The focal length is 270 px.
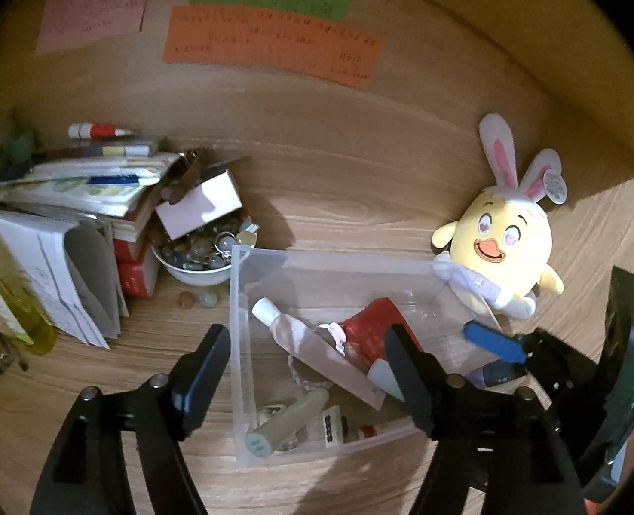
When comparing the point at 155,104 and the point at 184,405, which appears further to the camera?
the point at 155,104

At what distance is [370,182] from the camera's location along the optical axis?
0.32m

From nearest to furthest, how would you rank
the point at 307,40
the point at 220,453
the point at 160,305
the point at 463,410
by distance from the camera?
the point at 463,410 → the point at 220,453 → the point at 307,40 → the point at 160,305

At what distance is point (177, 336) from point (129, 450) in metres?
0.12

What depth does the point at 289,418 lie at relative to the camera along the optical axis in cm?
13.2

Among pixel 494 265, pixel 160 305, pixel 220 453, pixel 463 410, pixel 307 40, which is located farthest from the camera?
pixel 494 265

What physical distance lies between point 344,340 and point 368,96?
25.2cm

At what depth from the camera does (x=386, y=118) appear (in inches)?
10.27

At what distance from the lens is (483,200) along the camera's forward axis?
0.31 meters

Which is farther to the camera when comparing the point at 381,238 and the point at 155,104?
the point at 381,238

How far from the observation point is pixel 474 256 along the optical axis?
305 mm

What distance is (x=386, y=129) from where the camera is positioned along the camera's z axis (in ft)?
0.89

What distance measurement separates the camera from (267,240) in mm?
335

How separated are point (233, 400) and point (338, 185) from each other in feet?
0.85

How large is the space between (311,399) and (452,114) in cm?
34.6

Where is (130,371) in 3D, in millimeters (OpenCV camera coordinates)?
(-161, 99, 171)

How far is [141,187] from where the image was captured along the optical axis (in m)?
0.14

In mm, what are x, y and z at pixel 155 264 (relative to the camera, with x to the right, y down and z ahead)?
(-163, 6, 231)

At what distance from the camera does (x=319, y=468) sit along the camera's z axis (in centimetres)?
15.9

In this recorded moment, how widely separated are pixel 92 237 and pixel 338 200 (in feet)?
0.89

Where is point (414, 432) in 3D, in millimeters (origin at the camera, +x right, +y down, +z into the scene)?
(62, 109, 131)

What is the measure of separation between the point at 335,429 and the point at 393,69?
0.34 metres

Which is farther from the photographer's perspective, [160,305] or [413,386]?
[160,305]
